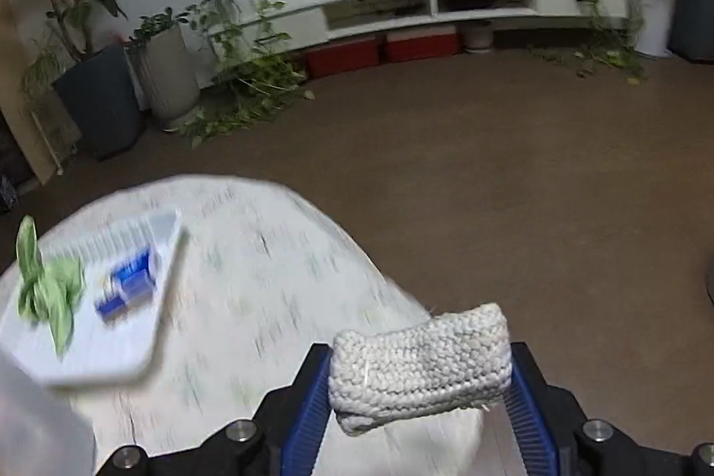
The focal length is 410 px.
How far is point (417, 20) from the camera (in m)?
1.641
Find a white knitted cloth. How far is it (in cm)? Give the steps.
Pixel: (454, 360)
Edges: (329, 386), (510, 352)
Apparent span = √((510 - 329)² + (386 - 352)²) = 184 px
Real span ≈ 4.9 cm
Distance = focal length · real span / apparent span = 410 · 4.9 / 184 = 10.9 cm
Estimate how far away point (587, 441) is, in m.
0.071
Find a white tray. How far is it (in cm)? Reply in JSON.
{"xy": [114, 351], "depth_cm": 28.3}
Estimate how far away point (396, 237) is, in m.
1.013
